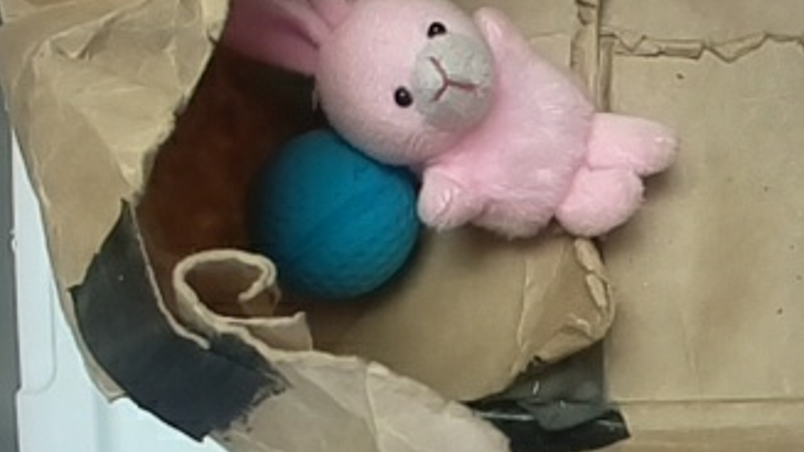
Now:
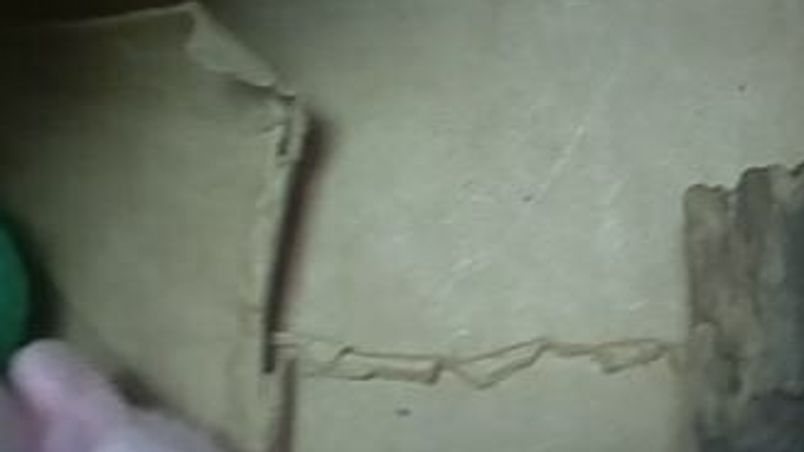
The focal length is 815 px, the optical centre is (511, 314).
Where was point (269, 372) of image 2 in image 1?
[599, 48]
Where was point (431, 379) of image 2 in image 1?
[697, 56]
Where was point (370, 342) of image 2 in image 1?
[658, 33]
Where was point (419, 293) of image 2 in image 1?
[686, 4]
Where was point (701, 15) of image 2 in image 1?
out of view
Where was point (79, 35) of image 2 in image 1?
out of view
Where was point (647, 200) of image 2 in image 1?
out of view
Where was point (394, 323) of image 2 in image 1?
[671, 23]
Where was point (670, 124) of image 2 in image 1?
out of view
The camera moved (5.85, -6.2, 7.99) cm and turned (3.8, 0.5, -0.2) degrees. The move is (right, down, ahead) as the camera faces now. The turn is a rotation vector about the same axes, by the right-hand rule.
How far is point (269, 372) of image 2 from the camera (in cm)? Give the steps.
Same point in image 1: (599, 48)
Lens distortion: small
Corrected for the turn = (599, 48) rotated by (-3.8, -0.5, 0.2) degrees = (591, 107)
Disparity in x = 591 - 269 = 322 px
Pixels from centre = 591 - 511 = 80 px
Depth = (focal length * move right - pixels from centre * move ahead) / disparity = (815 * 5.85 - 80 * 7.99) / 322 = (4767.75 - 639.2) / 322 = 4128.55 / 322 = 12.8 cm
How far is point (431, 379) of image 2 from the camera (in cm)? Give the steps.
Same point in image 1: (697, 56)
Lens distortion: small
Corrected for the turn = (697, 56) rotated by (-3.8, -0.5, 0.2) degrees = (687, 115)
Disparity in y = 115 - 379 = -264 px
Pixels from centre = 115 - 314 = -199 px
Depth = (focal length * move down - pixels from centre * move ahead) / disparity = (815 * (-6.2) - (-199) * 7.99) / (-264) = (-5053 - (-1590.01)) / (-264) = -3462.99 / (-264) = 13.1 cm
